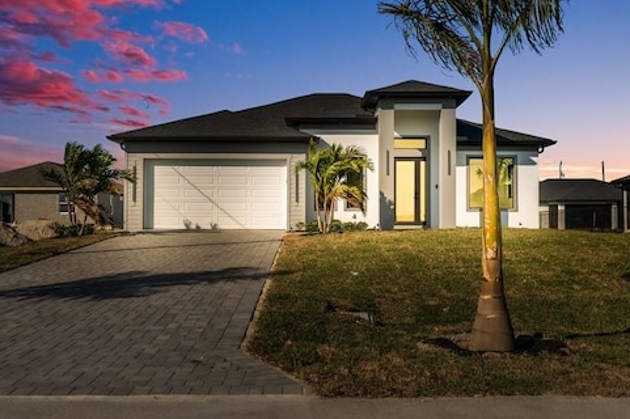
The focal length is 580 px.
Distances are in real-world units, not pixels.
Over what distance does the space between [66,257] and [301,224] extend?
7325mm

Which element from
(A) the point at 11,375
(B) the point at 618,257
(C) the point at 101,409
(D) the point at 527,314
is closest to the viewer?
(C) the point at 101,409

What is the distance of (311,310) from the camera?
8.87 m

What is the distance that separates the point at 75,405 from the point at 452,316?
5.78m

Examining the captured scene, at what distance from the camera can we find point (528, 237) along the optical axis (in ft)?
49.4

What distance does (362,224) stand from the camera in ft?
63.3

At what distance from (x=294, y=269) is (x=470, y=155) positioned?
1180cm

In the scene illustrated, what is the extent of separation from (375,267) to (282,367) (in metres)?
6.24

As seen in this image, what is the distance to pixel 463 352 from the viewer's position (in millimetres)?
6678

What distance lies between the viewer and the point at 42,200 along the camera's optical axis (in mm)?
31522

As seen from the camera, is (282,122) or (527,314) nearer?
(527,314)

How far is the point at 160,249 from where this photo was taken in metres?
16.0

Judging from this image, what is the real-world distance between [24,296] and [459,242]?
977 centimetres

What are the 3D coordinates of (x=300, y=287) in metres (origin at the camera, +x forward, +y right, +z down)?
(10.56, -0.26, 1.42)

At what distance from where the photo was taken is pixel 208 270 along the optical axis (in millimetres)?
12599

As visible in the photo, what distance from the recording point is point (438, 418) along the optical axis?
4721mm

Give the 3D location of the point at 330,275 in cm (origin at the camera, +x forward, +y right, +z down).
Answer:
(1157, 32, 133)

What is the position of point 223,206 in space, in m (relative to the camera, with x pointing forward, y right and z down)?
(20.41, -3.24, -0.12)

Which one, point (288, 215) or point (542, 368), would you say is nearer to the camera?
point (542, 368)

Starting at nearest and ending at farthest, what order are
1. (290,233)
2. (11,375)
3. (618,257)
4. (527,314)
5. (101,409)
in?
1. (101,409)
2. (11,375)
3. (527,314)
4. (618,257)
5. (290,233)

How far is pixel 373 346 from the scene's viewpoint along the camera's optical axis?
692 centimetres

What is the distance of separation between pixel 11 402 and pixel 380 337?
419 cm

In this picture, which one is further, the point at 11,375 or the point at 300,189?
the point at 300,189
